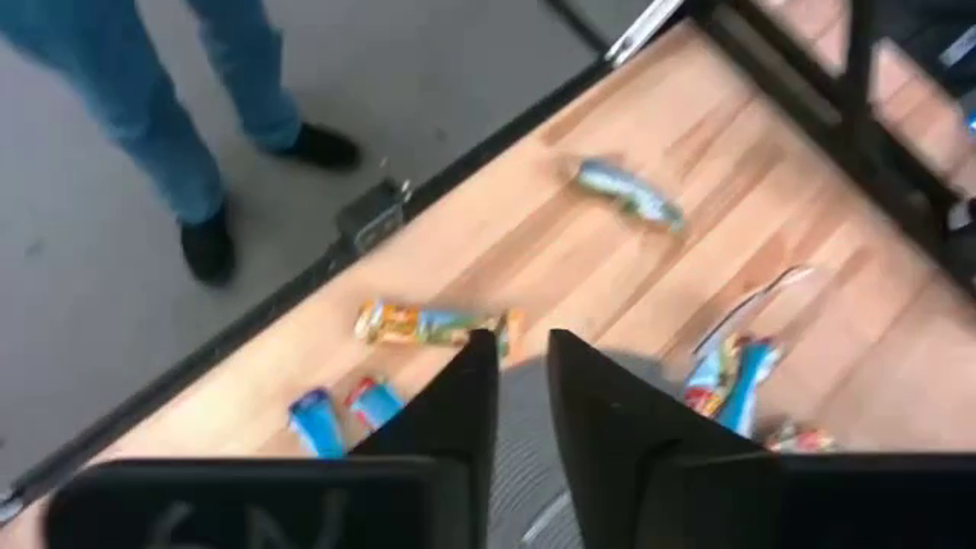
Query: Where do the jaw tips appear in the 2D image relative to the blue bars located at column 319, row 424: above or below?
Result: above
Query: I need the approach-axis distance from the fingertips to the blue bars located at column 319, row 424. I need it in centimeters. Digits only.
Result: 20.7
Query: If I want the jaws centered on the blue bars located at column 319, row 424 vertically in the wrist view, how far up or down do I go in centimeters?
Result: 18.0 down
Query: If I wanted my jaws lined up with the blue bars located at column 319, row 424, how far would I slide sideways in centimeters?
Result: 13.4 to the left
